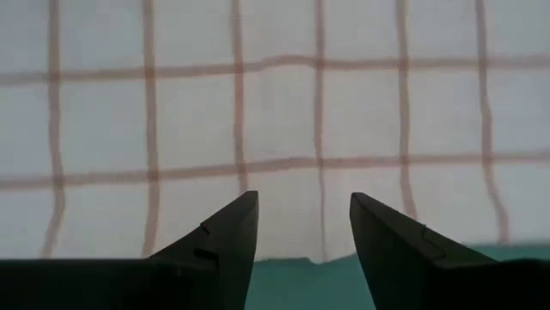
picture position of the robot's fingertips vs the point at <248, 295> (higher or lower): Higher
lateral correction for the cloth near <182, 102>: Left
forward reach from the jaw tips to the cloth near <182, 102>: 89 millimeters
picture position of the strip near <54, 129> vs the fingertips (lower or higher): Higher
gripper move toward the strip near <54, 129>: 158 millimeters left, 9 millimeters up and 79 millimeters forward
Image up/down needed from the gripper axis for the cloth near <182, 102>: Up
